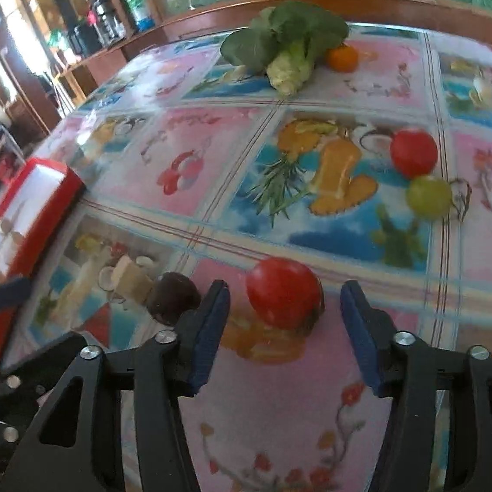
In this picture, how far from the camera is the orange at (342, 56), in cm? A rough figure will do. Close to 23 centimeters.
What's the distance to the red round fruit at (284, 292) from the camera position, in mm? I'd estimate 106 millimeters.
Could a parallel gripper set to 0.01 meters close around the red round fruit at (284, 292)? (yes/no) no
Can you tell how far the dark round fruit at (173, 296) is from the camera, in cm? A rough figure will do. Around 12 centimeters.
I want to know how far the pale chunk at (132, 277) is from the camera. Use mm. Maybe 127 millimeters.
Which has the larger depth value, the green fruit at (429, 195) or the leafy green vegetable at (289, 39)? I think the leafy green vegetable.
